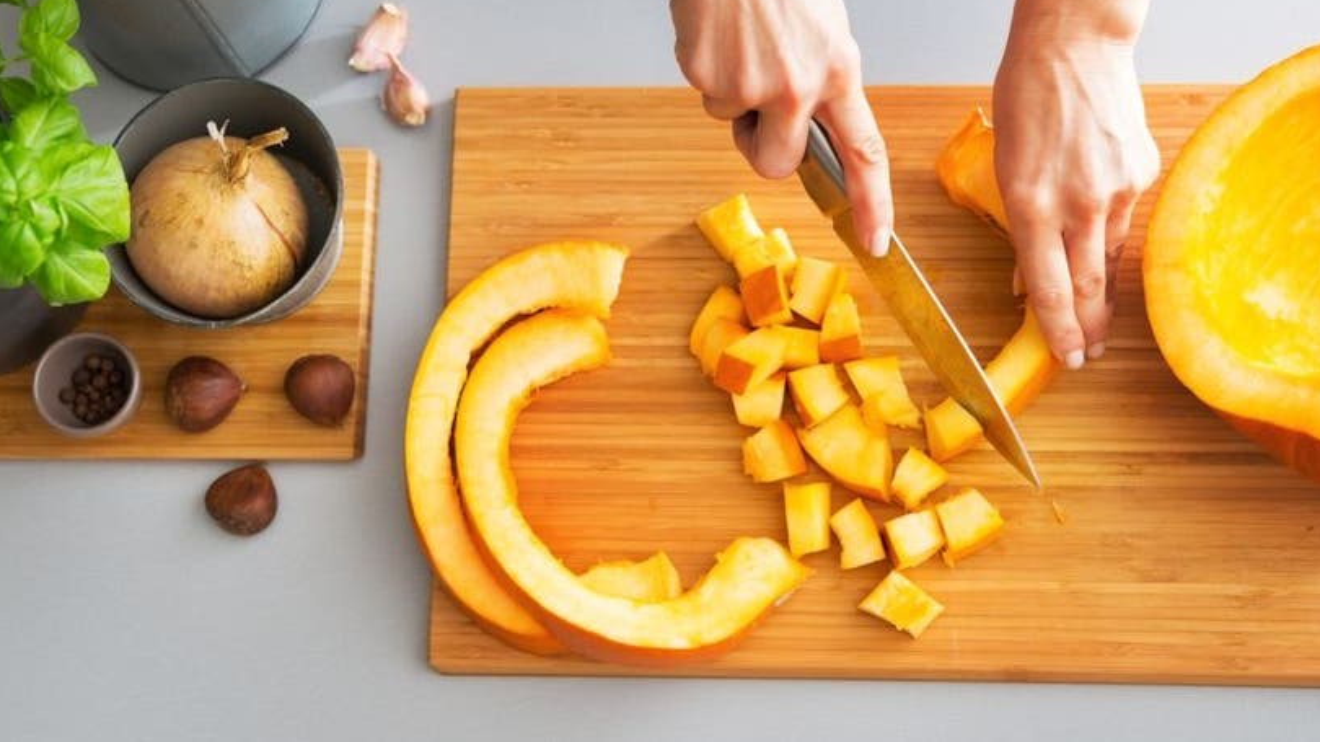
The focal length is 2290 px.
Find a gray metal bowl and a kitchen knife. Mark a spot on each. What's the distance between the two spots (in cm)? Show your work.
Gray metal bowl: pixel (294, 155), depth ≈ 104.1 cm
Kitchen knife: pixel (913, 307), depth ≈ 100.5 cm
Offset across the image ≈ 28.6 cm
Depth offset = 104.1 - 100.5 = 3.6 cm
Straight-line distance = √(offset across the image² + depth offset²) = √(28.6² + 3.6²) = 28.8 cm
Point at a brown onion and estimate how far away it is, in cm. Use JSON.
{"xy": [217, 224], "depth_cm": 97.1}
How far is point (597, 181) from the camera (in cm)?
106.9
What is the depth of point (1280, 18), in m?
1.10
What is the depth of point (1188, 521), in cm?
101.2
